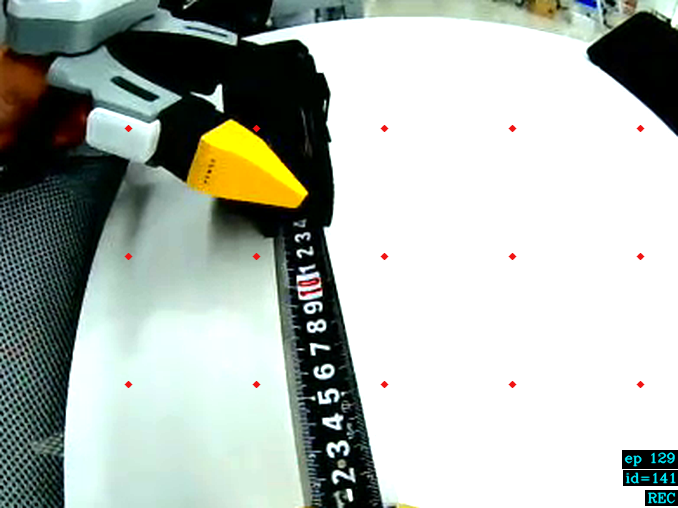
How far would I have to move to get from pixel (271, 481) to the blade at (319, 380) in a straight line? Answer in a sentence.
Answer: In the real scene, pixel (271, 481) and the blade at (319, 380) are separated by 4.9 cm, point to point.
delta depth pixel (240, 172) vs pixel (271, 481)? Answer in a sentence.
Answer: Pixel (240, 172) is more remote from the camera than pixel (271, 481) by 2.7 cm.
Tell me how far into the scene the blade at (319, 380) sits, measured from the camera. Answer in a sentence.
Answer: Measured from the camera, the blade at (319, 380) is 11.9 cm away.
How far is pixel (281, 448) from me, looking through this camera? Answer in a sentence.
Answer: Pixel (281, 448) is at a depth of 13.0 cm.
